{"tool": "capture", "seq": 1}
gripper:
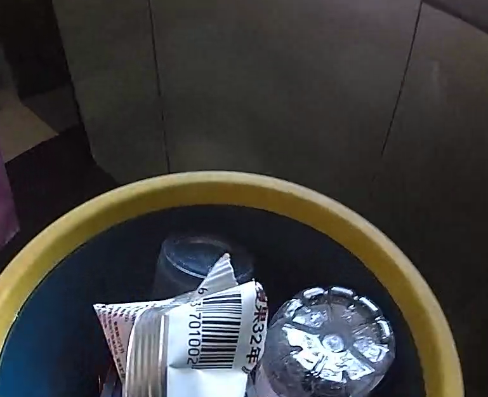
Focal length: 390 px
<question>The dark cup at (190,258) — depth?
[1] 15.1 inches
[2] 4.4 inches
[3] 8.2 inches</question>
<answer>[3]</answer>
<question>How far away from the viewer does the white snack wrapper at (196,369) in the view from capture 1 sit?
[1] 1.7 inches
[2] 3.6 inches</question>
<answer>[2]</answer>
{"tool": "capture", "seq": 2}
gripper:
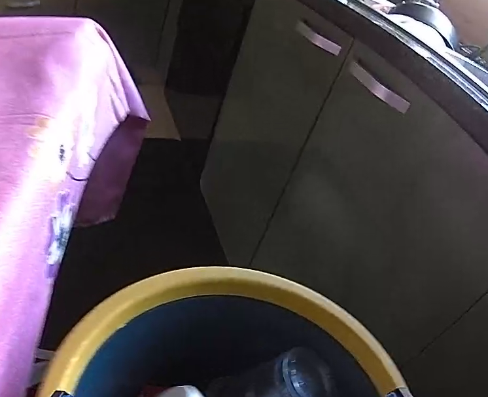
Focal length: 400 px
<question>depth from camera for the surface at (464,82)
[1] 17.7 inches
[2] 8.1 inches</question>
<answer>[1]</answer>
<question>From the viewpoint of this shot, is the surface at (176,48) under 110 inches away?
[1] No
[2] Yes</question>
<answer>[2]</answer>
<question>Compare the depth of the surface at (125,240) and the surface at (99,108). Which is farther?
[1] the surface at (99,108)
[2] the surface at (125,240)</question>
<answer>[2]</answer>
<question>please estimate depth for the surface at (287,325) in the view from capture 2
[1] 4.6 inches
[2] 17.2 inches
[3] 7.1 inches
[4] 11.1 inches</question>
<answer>[4]</answer>
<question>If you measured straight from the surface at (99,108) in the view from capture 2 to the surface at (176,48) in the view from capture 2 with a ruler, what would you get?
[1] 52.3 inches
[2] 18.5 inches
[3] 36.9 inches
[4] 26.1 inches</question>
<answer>[1]</answer>
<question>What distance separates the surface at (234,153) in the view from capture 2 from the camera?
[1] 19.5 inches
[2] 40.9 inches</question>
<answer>[2]</answer>
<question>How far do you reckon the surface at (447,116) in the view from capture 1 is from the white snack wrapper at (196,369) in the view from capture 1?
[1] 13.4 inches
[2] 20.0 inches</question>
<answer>[1]</answer>
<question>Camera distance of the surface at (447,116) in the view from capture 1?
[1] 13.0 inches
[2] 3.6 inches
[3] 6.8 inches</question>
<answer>[1]</answer>
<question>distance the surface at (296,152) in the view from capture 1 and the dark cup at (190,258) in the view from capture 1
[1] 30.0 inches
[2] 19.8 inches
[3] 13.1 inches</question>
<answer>[3]</answer>
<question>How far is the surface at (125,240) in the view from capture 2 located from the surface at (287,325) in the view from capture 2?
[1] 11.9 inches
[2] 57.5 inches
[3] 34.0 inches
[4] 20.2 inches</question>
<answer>[3]</answer>
